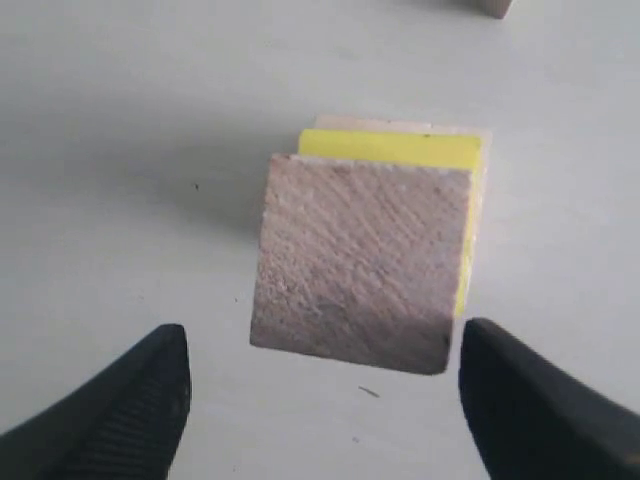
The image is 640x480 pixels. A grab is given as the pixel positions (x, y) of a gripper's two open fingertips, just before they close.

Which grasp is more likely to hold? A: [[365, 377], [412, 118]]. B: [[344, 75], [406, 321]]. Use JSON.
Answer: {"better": "A", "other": "finger_hits_object"}

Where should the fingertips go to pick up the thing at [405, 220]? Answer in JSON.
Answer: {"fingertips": [[253, 233], [497, 266]]}

